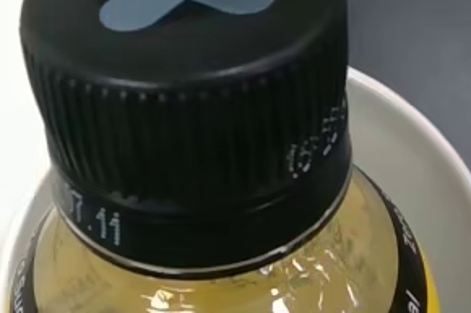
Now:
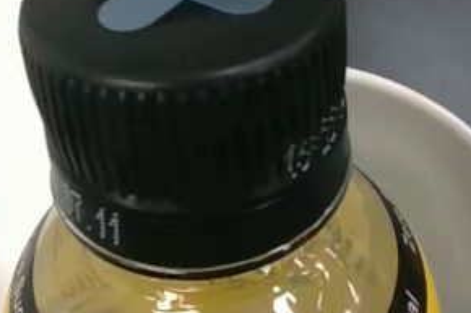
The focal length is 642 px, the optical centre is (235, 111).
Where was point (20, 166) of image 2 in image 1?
[23, 160]
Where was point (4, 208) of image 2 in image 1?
[7, 200]
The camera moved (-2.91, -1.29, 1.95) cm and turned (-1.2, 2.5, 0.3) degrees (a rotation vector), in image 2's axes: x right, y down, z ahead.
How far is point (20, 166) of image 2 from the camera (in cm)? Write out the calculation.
Same point in image 1: (23, 160)
Lens distortion: small
Without the rotation = (23, 160) rotated by (1.2, -2.5, -0.3) degrees = (-8, 148)
Shift in x = -8 - 20 = -28 px
Pixels from centre = -8 - 235 = -243 px
Depth = (focal length · move right - pixels from centre · move ahead) / shift = (642 · (-2.91) - (-243) · 1.95) / (-28) = (-1868.22 - (-473.85)) / (-28) = -1394.37 / (-28) = 49.8 cm
